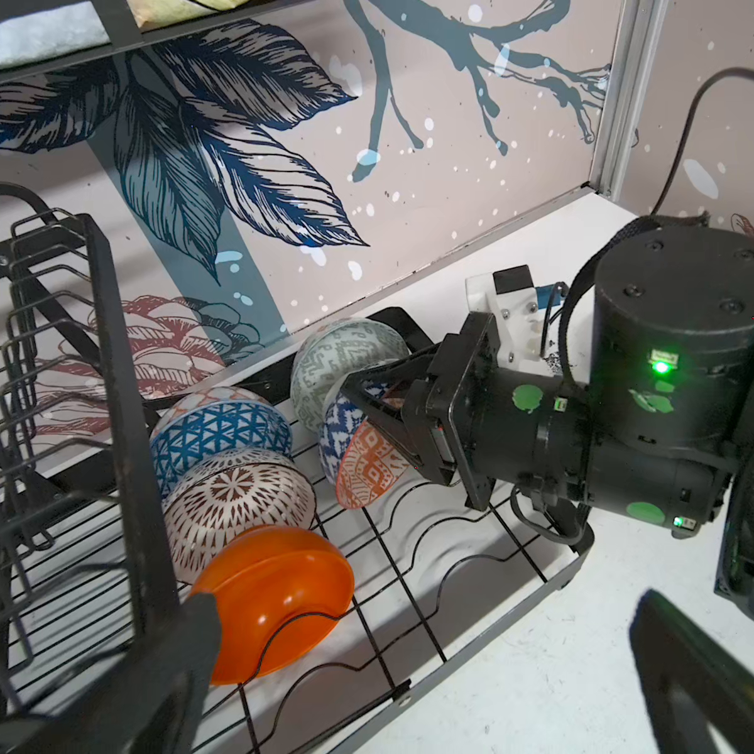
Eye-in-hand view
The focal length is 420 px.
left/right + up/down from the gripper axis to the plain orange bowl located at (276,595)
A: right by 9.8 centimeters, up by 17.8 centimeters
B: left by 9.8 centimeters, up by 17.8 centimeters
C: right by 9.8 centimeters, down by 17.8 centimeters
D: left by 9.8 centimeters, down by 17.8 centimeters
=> D
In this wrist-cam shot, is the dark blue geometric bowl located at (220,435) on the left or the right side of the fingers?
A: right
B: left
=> B
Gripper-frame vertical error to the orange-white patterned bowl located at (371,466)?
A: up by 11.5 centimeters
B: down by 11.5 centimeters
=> B
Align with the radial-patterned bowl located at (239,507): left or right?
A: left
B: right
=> A
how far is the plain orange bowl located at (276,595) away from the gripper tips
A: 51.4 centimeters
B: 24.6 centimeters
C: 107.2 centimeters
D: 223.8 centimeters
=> B
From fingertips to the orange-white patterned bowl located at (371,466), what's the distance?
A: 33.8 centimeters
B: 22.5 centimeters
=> B
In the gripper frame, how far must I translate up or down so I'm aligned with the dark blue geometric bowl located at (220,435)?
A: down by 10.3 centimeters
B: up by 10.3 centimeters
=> A
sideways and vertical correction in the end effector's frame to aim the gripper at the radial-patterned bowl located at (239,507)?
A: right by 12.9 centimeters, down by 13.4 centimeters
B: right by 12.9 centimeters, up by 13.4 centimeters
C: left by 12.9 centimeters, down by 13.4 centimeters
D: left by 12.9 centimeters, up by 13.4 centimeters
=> C
